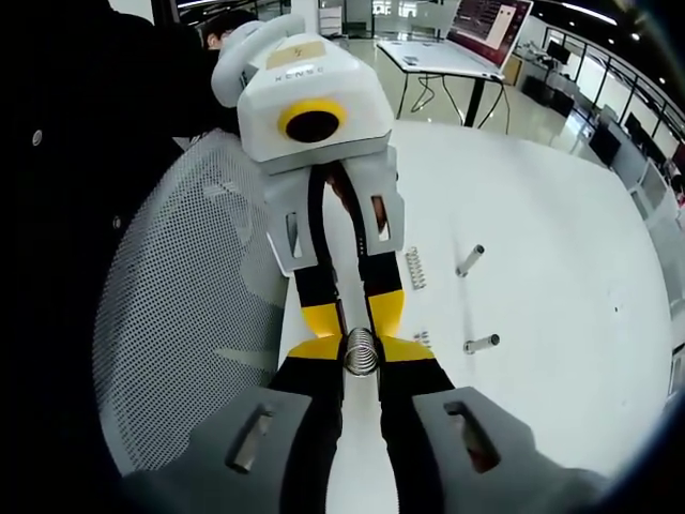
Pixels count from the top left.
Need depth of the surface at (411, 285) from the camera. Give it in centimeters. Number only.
26.9
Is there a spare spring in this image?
yes
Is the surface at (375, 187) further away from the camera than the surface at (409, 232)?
no
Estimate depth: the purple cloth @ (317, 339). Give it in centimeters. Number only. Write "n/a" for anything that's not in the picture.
n/a
